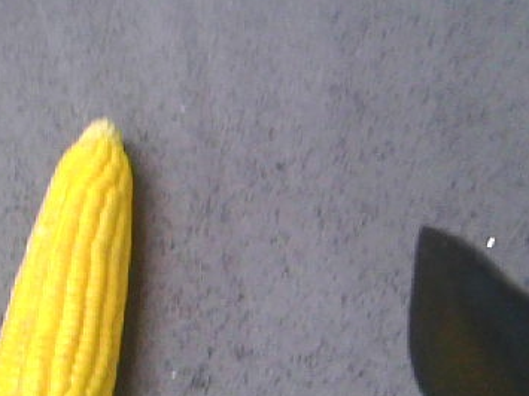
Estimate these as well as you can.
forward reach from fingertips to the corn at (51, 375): 0.132 m
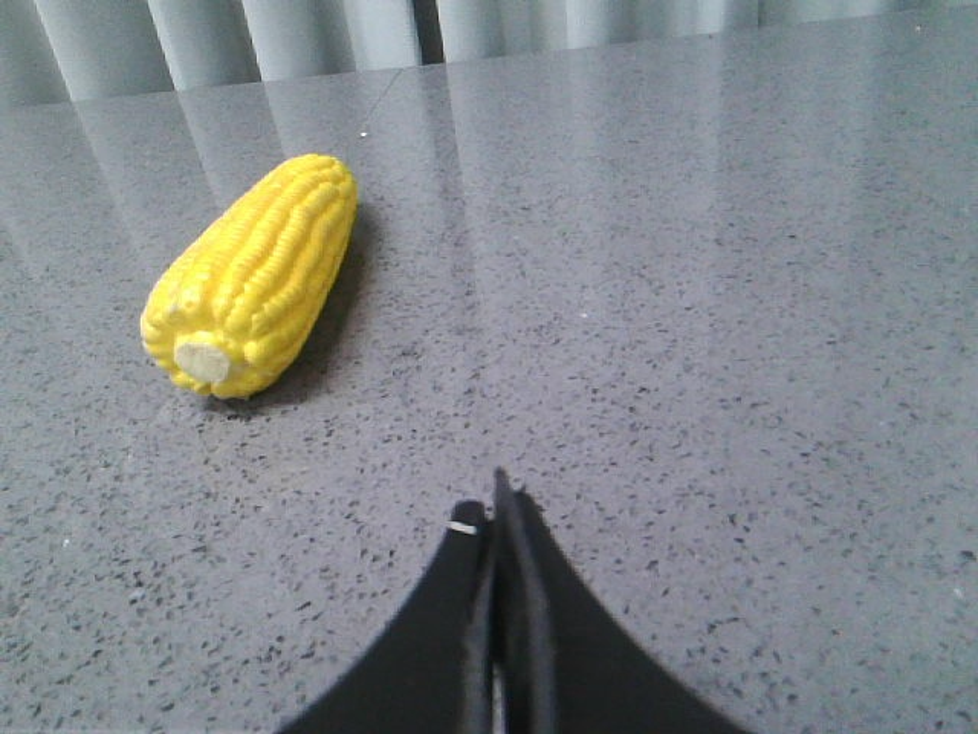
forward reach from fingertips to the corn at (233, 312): 0.126 m
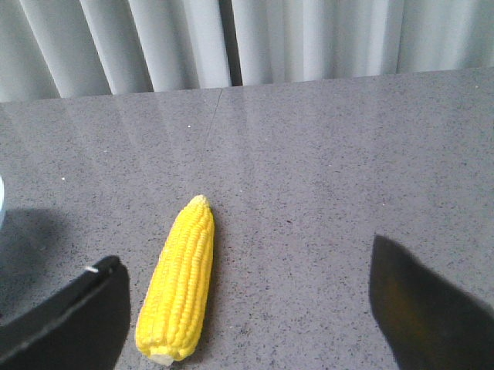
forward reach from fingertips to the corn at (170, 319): 0.135 m
